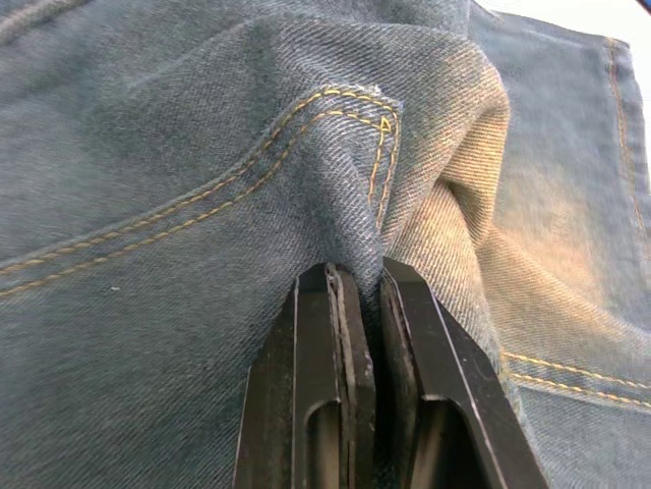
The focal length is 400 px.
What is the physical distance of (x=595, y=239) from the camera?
150 millimetres

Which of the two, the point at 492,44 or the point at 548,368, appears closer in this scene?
the point at 548,368

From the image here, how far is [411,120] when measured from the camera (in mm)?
99

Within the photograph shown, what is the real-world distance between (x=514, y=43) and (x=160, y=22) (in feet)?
0.522

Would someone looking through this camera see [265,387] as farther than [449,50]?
No

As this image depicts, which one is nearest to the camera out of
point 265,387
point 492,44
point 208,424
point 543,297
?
point 265,387

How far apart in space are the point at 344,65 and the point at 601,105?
148 millimetres

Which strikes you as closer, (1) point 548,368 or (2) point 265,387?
(2) point 265,387

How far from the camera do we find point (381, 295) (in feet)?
0.259

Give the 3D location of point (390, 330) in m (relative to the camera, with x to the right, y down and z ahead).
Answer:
(0.012, 0.016, 0.071)

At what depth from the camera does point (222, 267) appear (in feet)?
0.327

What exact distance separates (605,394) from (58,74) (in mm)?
188

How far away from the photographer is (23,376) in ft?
0.283

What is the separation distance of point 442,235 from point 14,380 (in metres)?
0.104

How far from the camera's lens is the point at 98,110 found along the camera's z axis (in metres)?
0.115

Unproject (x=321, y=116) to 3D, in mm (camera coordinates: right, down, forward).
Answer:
(-1, -30, 96)

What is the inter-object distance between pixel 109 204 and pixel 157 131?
2.4cm

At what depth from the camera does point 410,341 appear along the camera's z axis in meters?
0.065

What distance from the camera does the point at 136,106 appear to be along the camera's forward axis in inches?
4.39

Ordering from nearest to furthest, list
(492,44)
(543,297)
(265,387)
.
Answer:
(265,387), (543,297), (492,44)

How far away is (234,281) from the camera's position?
0.321 ft

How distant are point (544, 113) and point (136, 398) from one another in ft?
0.620

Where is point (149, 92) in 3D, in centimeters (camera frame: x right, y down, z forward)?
(-5.0, -4.2, 11.2)
